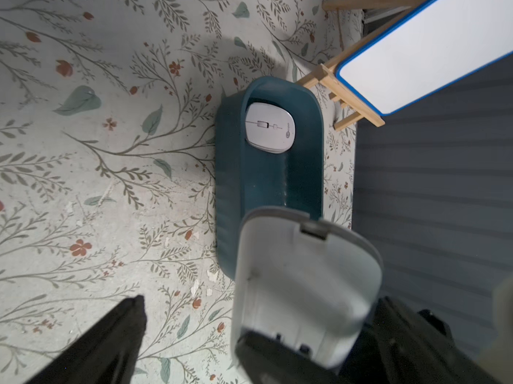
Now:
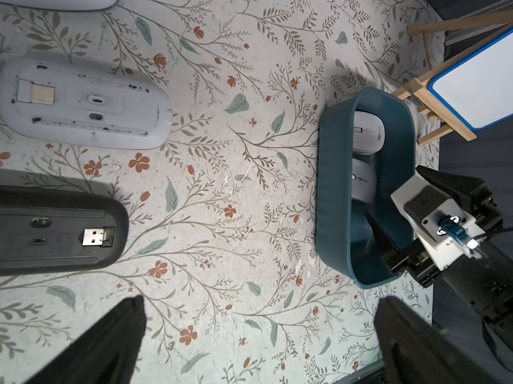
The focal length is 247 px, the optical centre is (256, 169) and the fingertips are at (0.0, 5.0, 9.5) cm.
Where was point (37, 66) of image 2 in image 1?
out of view
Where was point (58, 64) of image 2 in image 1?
out of view
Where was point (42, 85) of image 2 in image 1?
out of view
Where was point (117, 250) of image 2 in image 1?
out of view
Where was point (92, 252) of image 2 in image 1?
out of view
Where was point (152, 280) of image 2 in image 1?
out of view
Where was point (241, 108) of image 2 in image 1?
[86, 106]
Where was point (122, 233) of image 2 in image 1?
out of view
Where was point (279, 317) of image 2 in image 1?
[172, 350]
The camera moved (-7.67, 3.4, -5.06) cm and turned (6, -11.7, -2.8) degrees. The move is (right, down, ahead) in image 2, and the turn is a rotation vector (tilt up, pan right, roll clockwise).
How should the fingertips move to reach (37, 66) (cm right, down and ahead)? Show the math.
In image 1: out of view, so can't triangulate
Depth: about 16.8 cm
Right of the camera: about -15.0 cm
Down from the camera: about -6.6 cm
From the fingertips = (right, down, depth) - fingertips = (-15.0, -6.6, 16.8) - (0.0, 5.0, 9.5) = (-15.0, -11.6, 7.3) cm
Would closing now pinch that exact spot? no
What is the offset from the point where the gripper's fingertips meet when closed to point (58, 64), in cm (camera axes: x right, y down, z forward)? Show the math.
In image 1: out of view, so can't triangulate
Depth: about 17.5 cm
Right of the camera: about -14.1 cm
Down from the camera: about -7.0 cm
From the fingertips = (right, down, depth) - fingertips = (-14.1, -7.0, 17.5) - (0.0, 5.0, 9.5) = (-14.1, -12.0, 8.0) cm
Would closing now pinch that exact spot? no
